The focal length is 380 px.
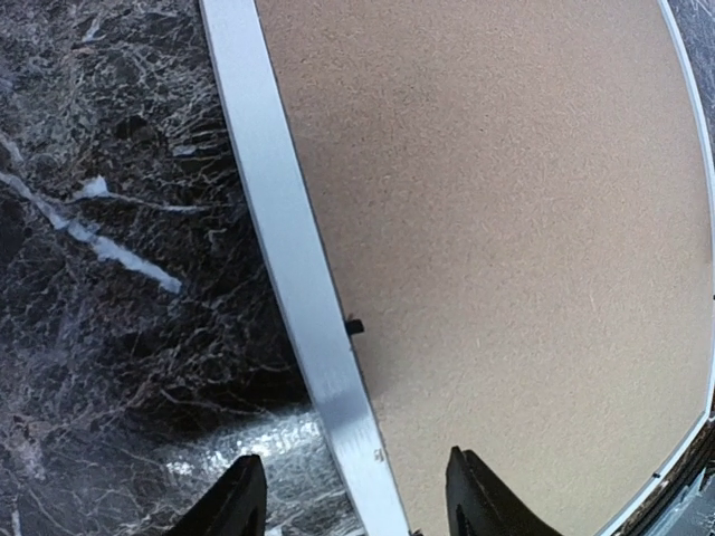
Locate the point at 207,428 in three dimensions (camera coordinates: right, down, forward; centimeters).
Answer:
(-4.7, 5.3, 11.4)

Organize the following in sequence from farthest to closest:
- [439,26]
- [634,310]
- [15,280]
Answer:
[634,310]
[439,26]
[15,280]

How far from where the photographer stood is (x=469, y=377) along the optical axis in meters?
0.137

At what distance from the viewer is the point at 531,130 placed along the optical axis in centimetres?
14.0

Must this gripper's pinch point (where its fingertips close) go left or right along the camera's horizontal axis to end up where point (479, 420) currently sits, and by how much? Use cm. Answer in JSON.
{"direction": "right", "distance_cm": 5.1}

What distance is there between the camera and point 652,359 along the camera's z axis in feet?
0.604

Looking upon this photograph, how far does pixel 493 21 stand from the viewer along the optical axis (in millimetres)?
133

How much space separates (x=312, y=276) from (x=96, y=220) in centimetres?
7.0

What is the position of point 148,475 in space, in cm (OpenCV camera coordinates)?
(-6.9, 7.2, 10.8)

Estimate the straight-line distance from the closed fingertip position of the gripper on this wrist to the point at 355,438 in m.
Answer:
0.031

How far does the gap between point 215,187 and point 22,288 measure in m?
0.073

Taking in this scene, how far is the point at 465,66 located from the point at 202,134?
100mm

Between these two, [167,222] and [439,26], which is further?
[439,26]

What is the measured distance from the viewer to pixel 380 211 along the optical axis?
122mm

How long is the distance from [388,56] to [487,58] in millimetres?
46

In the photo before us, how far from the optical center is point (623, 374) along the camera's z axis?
17.2 cm

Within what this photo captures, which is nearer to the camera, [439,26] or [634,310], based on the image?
[439,26]

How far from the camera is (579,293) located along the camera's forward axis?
154 mm

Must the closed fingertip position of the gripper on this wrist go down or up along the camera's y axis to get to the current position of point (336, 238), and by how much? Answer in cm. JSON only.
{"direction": "up", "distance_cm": 6.4}

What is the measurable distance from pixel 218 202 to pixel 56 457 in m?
0.108

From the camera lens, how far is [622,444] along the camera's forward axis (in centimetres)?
18.2

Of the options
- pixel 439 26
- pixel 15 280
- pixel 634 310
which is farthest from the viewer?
pixel 634 310

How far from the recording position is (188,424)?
0.367ft

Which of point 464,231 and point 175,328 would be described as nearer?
point 175,328

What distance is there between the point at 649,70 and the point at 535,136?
0.479 feet

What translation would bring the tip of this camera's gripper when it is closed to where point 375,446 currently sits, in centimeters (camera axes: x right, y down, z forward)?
(0.8, 0.8, 3.3)

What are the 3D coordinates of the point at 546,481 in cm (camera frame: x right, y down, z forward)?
(10.3, 11.0, 15.9)
